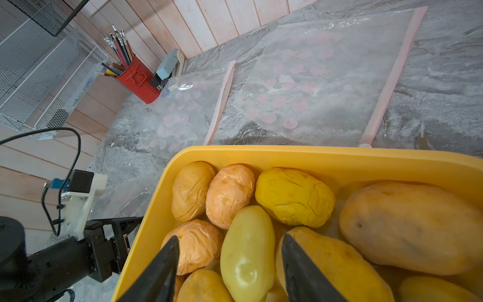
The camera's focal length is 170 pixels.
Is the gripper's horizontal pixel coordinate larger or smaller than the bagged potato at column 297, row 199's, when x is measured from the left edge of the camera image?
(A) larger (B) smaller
B
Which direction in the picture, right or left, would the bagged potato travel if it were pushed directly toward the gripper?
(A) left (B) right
A
